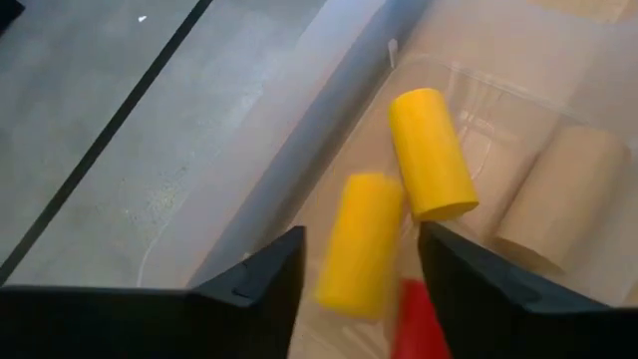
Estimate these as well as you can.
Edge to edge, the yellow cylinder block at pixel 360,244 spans 3.0 cm.
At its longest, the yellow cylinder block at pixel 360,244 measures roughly 6.3 cm.
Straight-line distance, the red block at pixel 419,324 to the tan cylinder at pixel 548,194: 8.2 cm.
